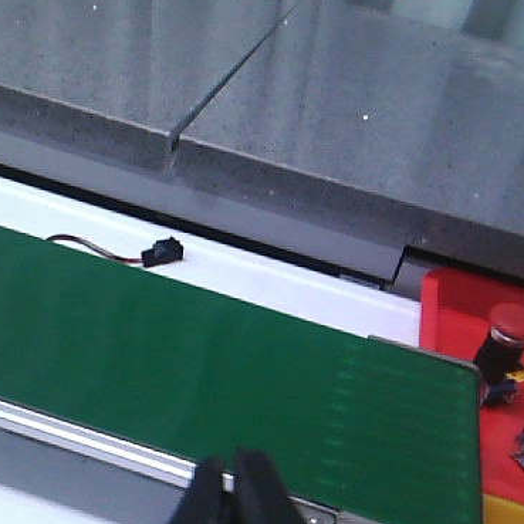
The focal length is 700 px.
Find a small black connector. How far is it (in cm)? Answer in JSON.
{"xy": [165, 250], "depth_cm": 62.2}
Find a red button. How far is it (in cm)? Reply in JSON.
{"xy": [511, 320], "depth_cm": 50.7}
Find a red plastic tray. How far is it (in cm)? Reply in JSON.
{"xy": [459, 298], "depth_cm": 63.3}
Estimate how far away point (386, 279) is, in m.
0.656
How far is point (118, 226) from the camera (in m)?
0.660
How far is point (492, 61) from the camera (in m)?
0.962
